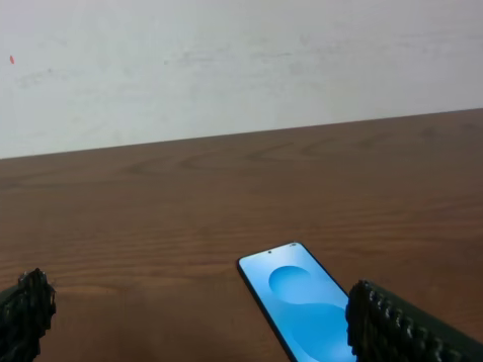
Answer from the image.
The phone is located 22.5cm from the end effector's fingertips.
